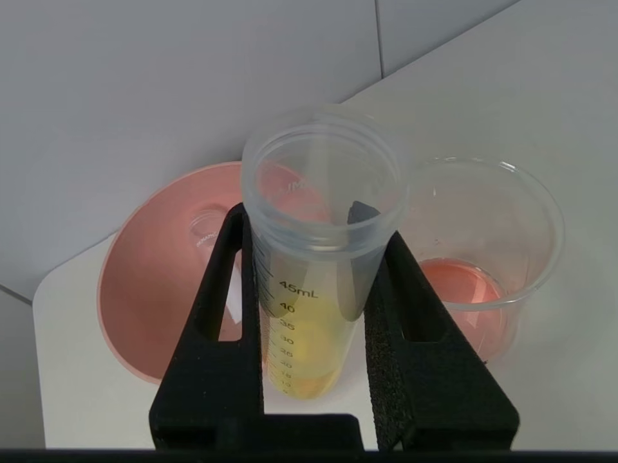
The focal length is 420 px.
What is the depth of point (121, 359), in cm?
22.8
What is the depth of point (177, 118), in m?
0.331
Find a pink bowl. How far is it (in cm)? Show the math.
Location: (154, 267)
Endpoints: (116, 357), (199, 169)
Size in pixels = sqrt((199 - 116)^2 + (357 - 169)^2) = 206 px
Physical size: about 13.4 cm
Depth = focal length * physical size / size in pixels = 420 * 13.4 / 206 = 27.3 cm
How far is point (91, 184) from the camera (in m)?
0.338
